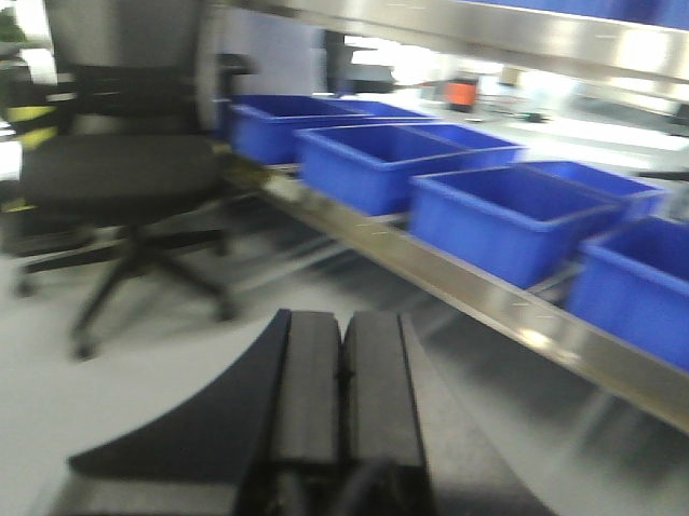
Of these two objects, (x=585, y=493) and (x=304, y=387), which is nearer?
(x=304, y=387)

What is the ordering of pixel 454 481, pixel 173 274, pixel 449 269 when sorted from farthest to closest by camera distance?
pixel 173 274 → pixel 449 269 → pixel 454 481

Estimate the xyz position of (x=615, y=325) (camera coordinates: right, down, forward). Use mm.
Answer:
(487, 121, 985)

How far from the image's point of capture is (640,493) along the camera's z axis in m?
1.222

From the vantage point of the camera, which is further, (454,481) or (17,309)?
(17,309)

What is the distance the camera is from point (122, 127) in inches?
64.62

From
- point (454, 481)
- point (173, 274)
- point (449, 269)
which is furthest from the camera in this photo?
point (173, 274)

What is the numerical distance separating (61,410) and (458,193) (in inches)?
40.42

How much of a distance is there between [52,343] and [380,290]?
0.997 metres

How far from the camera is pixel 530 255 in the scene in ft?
3.411

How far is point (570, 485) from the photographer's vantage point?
122.4 centimetres

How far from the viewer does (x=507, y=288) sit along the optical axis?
107.4 cm

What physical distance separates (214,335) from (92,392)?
348 mm

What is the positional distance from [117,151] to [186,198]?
299 millimetres

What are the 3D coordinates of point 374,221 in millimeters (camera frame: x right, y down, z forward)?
(73, -89, 1298)

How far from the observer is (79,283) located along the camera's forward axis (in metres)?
1.703

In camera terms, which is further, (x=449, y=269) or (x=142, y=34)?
(x=142, y=34)

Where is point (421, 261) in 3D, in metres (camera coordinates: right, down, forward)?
(0.176, 0.008, 1.214)

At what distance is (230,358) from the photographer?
1460 millimetres

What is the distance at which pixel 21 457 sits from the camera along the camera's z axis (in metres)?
1.129

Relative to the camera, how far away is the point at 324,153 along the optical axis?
139.7 cm

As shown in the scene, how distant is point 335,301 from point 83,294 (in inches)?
30.96
